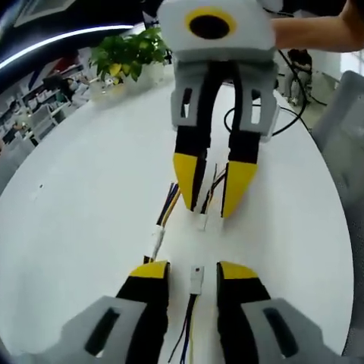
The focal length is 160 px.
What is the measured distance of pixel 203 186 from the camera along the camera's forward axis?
0.194m

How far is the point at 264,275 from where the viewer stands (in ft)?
0.361

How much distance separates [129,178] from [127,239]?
3.78 inches

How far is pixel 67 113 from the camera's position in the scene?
2616 mm

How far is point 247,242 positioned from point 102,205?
19.0 cm

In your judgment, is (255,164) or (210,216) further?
(210,216)

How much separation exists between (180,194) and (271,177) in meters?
0.116

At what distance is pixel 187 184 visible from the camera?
0.128m

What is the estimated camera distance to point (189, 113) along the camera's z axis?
0.117 metres

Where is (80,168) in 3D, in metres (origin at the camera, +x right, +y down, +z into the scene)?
(-0.214, -0.031, 0.289)

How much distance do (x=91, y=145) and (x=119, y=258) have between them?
0.310 m

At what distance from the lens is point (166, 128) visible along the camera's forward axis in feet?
1.021

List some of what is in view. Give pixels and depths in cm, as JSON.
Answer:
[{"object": "small white plug", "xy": [195, 278], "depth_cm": 12.2}, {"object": "white bench", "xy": [70, 227], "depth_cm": 18.8}]

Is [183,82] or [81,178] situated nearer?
[183,82]

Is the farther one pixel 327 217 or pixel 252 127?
pixel 327 217

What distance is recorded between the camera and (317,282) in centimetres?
8.6

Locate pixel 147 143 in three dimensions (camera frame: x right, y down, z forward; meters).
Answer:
(-0.065, -0.072, 0.287)

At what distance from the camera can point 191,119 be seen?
11.7 centimetres
